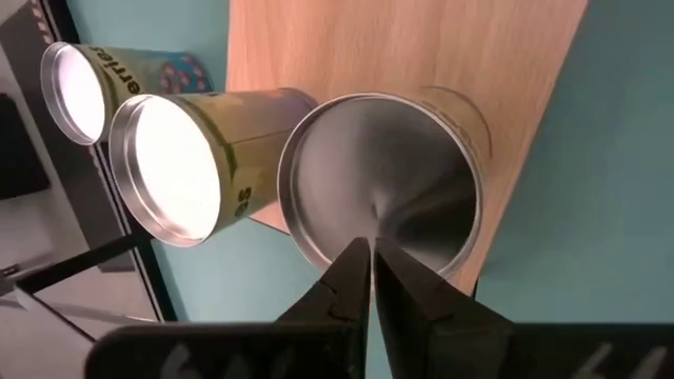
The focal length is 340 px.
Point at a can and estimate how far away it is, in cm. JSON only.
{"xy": [92, 75], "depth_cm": 21.8}
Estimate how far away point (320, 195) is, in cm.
12.9
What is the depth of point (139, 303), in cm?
42.9
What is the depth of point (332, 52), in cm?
19.9
